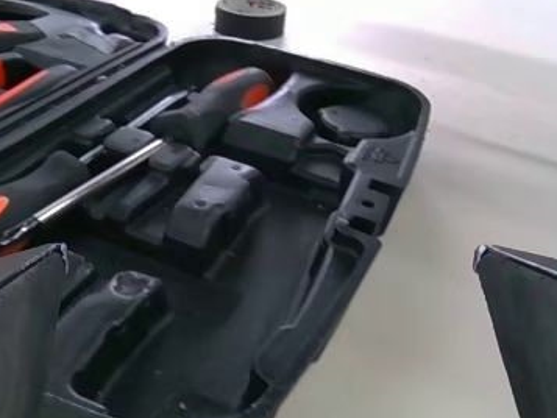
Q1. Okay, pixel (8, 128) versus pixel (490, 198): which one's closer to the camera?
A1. Pixel (8, 128) is nearer the lens.

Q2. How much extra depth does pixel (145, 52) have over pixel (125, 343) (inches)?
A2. About 5.8 inches further away.

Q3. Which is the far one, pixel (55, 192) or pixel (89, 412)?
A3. Probably pixel (55, 192).

